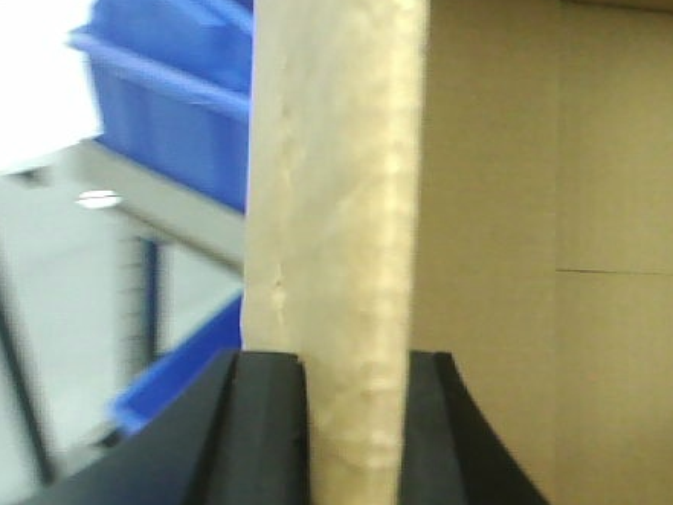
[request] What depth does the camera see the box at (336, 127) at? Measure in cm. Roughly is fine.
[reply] Roughly 9 centimetres.
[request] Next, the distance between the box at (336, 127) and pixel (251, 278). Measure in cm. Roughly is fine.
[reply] Roughly 10 centimetres.
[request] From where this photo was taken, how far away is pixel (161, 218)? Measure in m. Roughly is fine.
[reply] Roughly 0.93 metres.
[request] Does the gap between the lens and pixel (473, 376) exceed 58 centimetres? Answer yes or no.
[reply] No.
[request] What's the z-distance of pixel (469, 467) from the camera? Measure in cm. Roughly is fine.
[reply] Roughly 9 centimetres.
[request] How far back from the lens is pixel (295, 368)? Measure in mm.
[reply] Roughly 104 millimetres.
